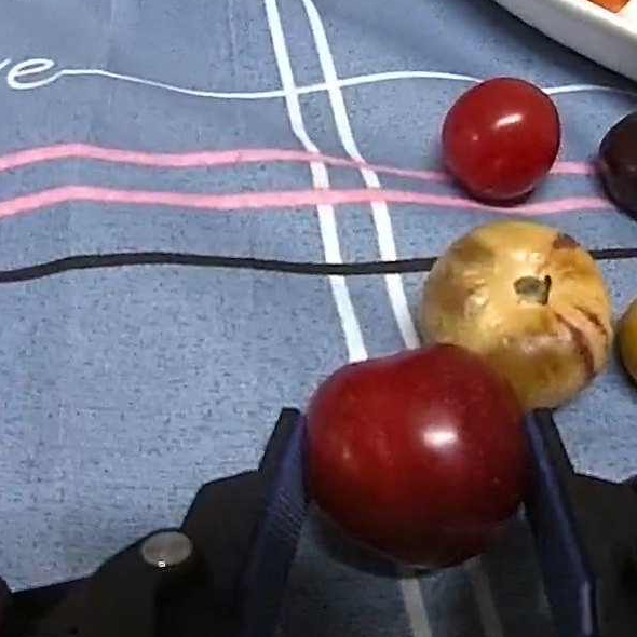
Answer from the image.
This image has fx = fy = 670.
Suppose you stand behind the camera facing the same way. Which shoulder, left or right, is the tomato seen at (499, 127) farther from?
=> left
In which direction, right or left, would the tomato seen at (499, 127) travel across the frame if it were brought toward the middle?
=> left
